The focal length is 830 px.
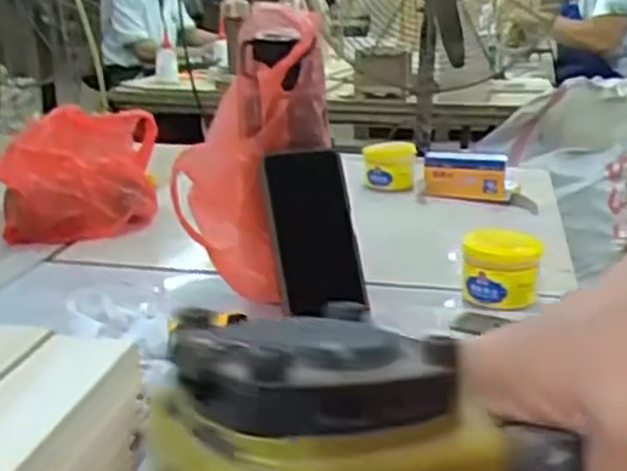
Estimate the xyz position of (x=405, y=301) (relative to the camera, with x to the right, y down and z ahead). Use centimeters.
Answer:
(9.4, 6.8, 85.2)

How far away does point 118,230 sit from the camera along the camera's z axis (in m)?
1.076

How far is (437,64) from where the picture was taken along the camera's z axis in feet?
5.785

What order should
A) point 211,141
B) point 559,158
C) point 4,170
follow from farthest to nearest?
1. point 559,158
2. point 4,170
3. point 211,141

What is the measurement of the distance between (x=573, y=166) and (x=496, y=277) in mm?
1282

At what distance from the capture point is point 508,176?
48.15 inches

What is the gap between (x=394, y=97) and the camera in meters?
2.097

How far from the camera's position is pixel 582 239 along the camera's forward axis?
6.771 feet

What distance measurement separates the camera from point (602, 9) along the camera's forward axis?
8.459 ft

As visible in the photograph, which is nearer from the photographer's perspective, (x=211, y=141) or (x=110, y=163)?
(x=211, y=141)

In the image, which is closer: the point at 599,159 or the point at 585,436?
the point at 585,436

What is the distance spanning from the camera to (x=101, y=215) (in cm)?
104.6

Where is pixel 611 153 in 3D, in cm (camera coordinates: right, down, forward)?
(73.0, -20.0, 203.4)

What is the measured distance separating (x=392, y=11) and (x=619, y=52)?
98.4cm

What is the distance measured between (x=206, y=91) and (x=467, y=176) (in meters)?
1.206

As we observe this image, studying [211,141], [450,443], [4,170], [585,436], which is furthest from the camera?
[4,170]

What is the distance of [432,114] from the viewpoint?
2069 mm

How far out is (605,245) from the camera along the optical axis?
2.078 m

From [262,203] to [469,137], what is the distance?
4.662 ft

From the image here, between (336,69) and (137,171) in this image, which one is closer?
(137,171)

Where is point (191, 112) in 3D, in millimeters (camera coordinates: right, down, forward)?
(-330, -331, 2246)

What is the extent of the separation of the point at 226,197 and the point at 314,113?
11.5cm

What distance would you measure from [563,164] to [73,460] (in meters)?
1.722
